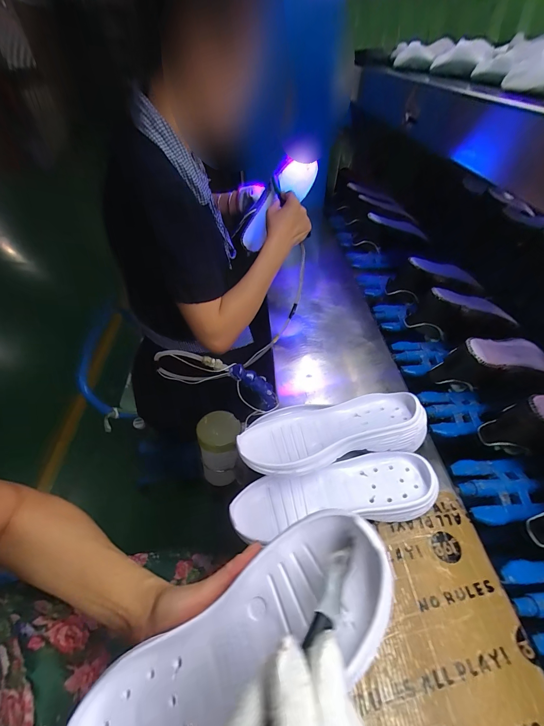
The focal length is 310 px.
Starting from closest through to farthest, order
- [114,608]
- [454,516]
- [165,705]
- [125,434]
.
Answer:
[165,705]
[114,608]
[454,516]
[125,434]

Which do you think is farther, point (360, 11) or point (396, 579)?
point (360, 11)

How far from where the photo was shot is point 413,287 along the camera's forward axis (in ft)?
2.474

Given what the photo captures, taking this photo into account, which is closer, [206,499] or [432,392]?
[432,392]

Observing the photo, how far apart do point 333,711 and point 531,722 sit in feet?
0.958

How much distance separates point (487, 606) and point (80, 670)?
0.421 meters

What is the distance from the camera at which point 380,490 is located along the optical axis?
0.408 meters

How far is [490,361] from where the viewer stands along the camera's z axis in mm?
521

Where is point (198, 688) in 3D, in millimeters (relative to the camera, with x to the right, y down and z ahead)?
(-53, 233, 222)

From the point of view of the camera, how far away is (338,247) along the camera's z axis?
3.278ft

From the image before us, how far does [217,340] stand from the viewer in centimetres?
55.4

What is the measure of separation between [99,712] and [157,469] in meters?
0.894

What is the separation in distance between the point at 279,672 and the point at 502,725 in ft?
0.968

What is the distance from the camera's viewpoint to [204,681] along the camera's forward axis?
223 millimetres

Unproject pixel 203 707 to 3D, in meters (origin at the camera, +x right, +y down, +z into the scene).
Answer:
(-0.047, 0.239, 0.215)

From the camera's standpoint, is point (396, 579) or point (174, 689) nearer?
point (174, 689)

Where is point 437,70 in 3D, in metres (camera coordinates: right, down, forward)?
(0.307, -0.543, 0.577)

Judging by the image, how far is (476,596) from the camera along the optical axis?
345mm

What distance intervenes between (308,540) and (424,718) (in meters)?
0.220

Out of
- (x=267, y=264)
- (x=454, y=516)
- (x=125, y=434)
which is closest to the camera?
(x=454, y=516)

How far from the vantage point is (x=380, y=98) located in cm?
85.6

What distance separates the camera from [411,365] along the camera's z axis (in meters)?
0.637

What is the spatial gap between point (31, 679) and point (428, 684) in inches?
14.36
